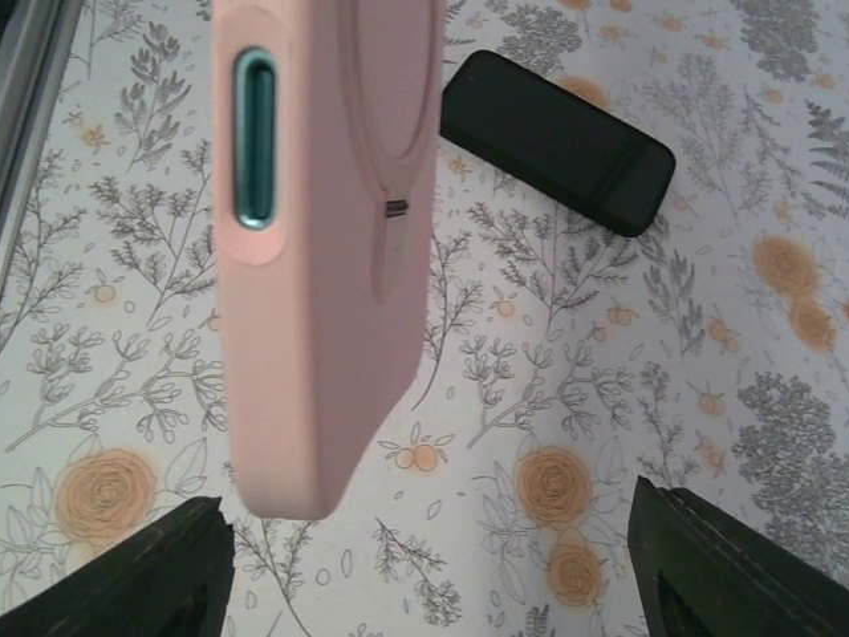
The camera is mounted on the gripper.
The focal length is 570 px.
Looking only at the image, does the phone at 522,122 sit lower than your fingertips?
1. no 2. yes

1

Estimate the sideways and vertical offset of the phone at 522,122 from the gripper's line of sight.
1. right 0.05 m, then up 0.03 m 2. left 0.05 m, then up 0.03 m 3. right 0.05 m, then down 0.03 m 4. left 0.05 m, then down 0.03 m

1

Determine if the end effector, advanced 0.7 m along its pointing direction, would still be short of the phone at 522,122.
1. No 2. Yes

1

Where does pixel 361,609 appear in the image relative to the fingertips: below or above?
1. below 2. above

1

